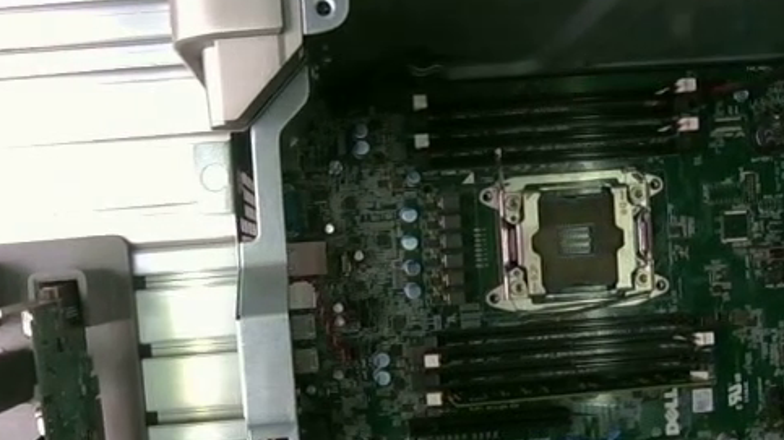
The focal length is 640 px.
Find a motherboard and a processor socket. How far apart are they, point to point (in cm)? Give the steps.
Motherboard: at (559, 281), depth ≈ 35.3 cm
Processor socket: at (573, 229), depth ≈ 35.2 cm
Difference in the image plane ≈ 3.0 cm
Depth difference = 35.3 - 35.2 = 0.1 cm
Straight-line distance = √(difference in the image plane² + depth difference²) = √(3.0² + 0.1²) = 3.0 cm
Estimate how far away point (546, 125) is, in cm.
35.1
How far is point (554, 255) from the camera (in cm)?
35.3
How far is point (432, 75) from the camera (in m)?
0.336
